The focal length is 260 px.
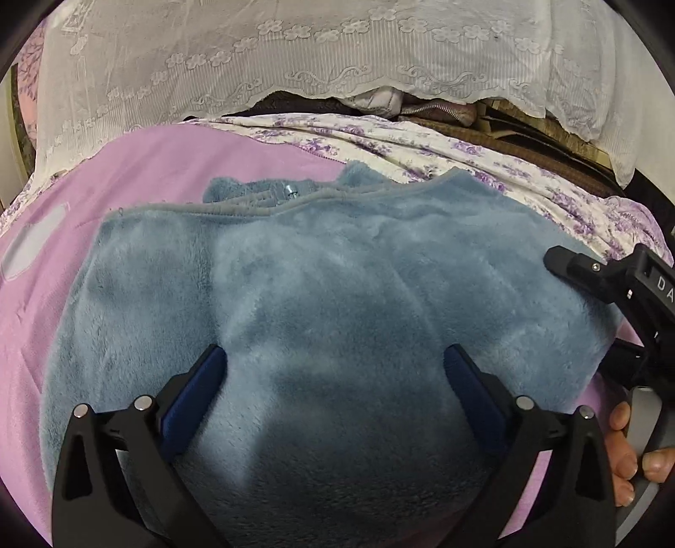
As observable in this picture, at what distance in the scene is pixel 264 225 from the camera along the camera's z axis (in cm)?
14.4

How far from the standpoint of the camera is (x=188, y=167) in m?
0.268

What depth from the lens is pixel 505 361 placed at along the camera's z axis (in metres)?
0.092

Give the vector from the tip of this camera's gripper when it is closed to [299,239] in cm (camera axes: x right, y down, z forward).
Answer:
(-1.8, -5.5, 0.4)

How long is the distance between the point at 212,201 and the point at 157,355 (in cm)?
12.5

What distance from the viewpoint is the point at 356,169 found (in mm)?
219

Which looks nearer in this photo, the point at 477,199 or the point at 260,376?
the point at 260,376

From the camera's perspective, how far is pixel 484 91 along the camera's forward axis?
0.341 m

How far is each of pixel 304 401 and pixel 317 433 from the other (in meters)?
0.012

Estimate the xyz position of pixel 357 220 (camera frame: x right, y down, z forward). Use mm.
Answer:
(14, -35, 153)

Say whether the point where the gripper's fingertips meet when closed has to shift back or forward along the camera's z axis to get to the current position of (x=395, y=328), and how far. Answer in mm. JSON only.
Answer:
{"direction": "back", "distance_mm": 29}

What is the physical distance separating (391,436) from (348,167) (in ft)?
0.693

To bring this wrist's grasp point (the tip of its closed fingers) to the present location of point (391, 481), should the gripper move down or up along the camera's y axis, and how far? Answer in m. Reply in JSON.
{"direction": "down", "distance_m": 0.031}

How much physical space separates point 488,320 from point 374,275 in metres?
0.059

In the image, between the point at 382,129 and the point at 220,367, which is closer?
the point at 220,367

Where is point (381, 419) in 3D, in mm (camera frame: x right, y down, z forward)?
(16, 48, 79)

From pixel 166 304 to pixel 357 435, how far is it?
0.100 meters

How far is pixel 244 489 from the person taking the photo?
0.061m

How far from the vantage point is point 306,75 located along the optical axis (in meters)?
0.407

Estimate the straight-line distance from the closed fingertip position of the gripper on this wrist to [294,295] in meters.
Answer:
0.039

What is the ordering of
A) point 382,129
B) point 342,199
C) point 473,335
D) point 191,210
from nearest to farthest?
point 473,335 → point 191,210 → point 342,199 → point 382,129

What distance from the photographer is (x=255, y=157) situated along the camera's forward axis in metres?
0.284

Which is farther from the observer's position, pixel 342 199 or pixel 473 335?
pixel 342 199

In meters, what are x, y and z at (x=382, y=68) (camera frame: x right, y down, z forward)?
(0.089, -0.398, 0.371)

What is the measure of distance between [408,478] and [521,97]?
0.580 meters

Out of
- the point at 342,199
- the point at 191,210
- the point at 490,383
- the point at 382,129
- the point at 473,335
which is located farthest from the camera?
the point at 382,129

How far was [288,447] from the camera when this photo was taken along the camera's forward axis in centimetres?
7.2
